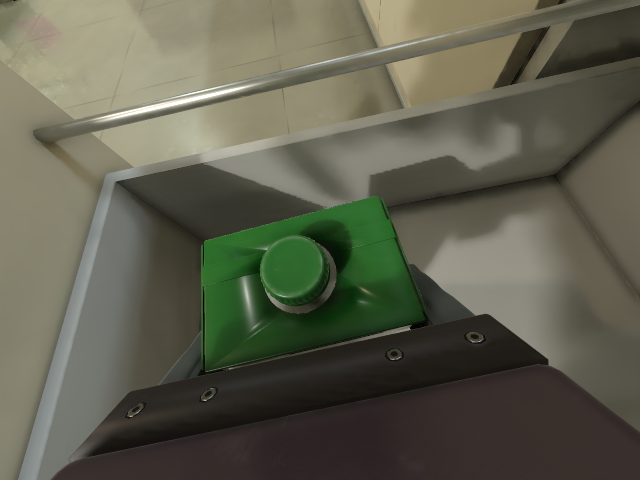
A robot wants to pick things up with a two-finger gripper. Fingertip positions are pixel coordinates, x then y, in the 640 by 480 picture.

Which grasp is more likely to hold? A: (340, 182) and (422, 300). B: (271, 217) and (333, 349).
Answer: B

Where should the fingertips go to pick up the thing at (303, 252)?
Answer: [[250, 313], [343, 238]]

